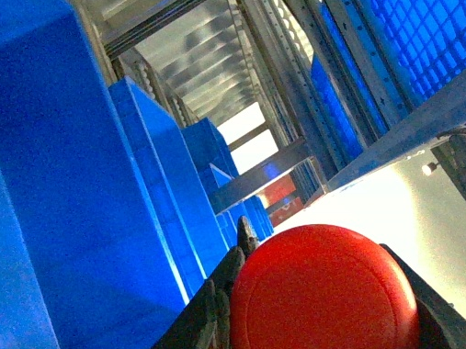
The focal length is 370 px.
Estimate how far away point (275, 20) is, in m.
0.850
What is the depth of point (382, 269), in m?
0.070
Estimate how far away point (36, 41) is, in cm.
42.9
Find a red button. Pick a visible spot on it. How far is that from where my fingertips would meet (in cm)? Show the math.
Where the fingertips would meet: at (303, 257), depth ≈ 10.2 cm
Red button: at (323, 313), depth ≈ 6.8 cm
Forward = object depth - fingertip depth = 6.8 - 10.2 = -3.4 cm
Right of the fingertips ≈ 0.1 cm
Down from the fingertips ≈ 0.3 cm
Total distance = √(forward² + right² + down²) = √((-3.4)² + 0.1² + 0.3²) = 3.4 cm
